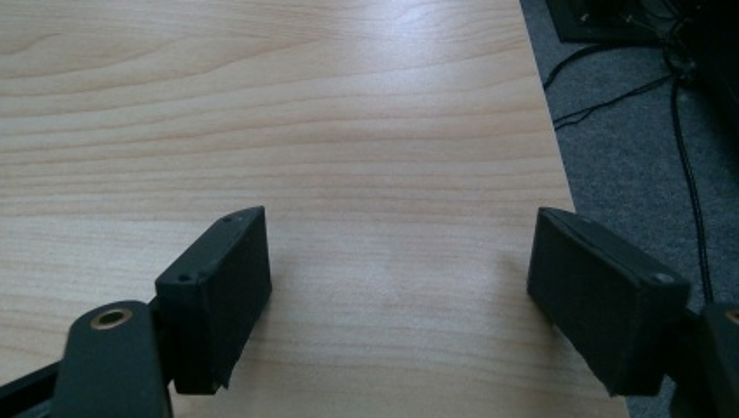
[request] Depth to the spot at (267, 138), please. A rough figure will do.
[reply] 13cm
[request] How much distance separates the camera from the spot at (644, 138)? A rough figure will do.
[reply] 99cm
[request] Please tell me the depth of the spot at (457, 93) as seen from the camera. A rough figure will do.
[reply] 14cm
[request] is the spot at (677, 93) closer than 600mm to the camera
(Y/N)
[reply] N
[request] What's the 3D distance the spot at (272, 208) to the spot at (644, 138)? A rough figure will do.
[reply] 116cm
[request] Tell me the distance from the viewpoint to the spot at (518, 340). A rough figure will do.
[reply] 10cm
